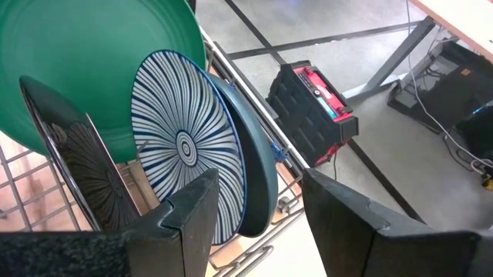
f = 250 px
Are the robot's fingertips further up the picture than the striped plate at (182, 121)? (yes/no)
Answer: no
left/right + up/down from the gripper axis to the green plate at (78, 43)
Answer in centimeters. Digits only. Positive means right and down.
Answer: (-20.2, -5.5)
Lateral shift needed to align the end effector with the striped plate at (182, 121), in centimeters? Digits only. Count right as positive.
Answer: -8.0
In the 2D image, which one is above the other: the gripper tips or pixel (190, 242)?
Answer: the gripper tips
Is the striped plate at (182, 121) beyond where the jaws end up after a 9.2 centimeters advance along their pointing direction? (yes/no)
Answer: yes
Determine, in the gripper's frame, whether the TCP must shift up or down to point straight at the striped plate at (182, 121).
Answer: down
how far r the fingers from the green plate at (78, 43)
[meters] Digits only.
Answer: 0.295
